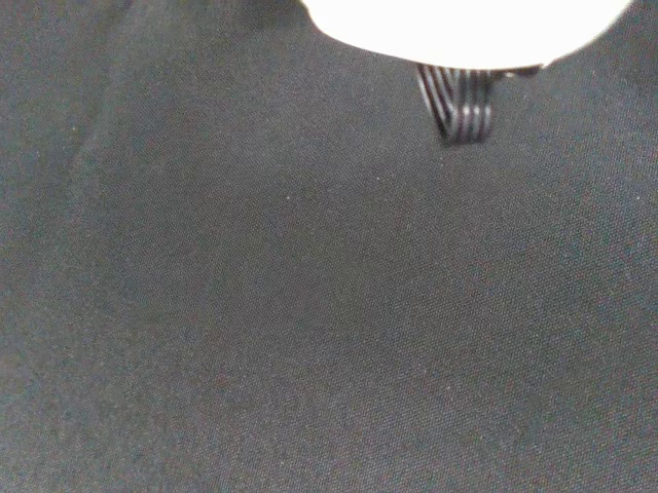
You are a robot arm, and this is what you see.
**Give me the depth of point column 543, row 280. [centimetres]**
~17.6 cm

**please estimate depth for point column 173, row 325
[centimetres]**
~18.9 cm

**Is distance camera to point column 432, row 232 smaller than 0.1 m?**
No

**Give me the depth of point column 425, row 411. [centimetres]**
~17.4 cm

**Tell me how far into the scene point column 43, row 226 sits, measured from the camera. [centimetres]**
~20.2 cm

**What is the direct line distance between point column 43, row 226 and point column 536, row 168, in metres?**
~0.153 m

